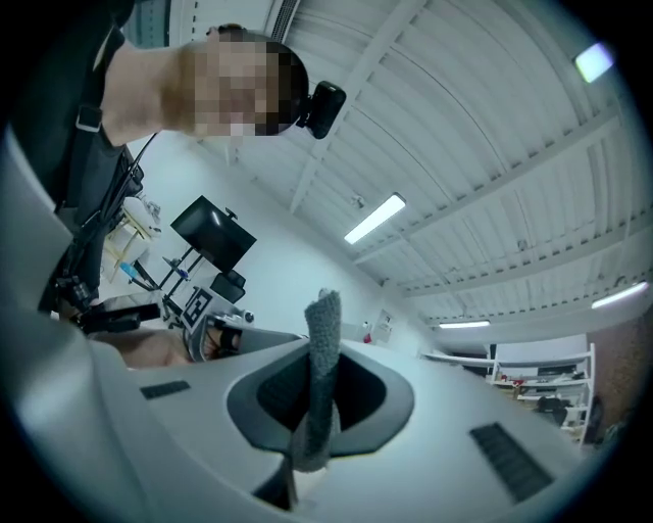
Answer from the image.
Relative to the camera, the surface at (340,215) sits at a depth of 2.79 m.
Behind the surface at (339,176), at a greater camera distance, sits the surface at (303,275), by 0.70 m.
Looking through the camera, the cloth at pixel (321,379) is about 0.08 m away.
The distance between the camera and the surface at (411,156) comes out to 1.46 m.
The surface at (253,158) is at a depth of 2.57 m.
